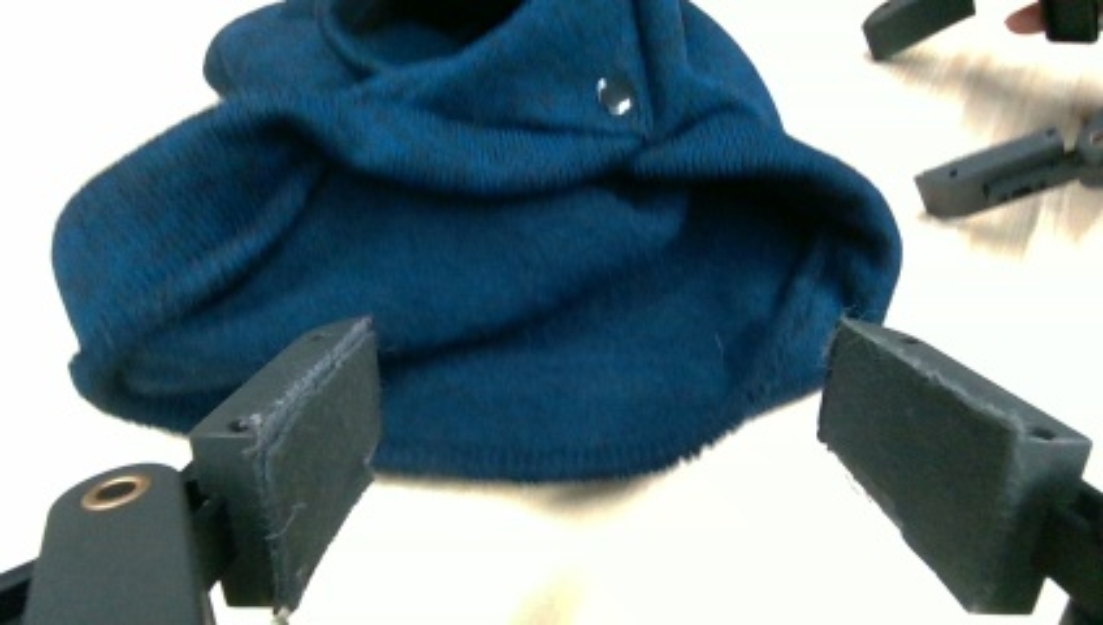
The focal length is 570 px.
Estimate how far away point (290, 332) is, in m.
0.131
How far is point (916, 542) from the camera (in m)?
0.077
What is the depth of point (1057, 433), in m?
0.062
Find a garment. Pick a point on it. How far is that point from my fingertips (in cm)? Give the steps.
Where the fingertips would meet: at (599, 350), depth ≈ 11.4 cm
Garment: at (498, 248), depth ≈ 15.0 cm
Forward = object depth − fingertip depth = 15.0 − 11.4 = 3.6 cm
Right of the fingertips ≈ -2.4 cm
Down from the fingertips ≈ -2.4 cm
Total distance = √(forward² + right² + down²) = √(3.6² + (-2.4)² + (-2.4)²) = 4.9 cm
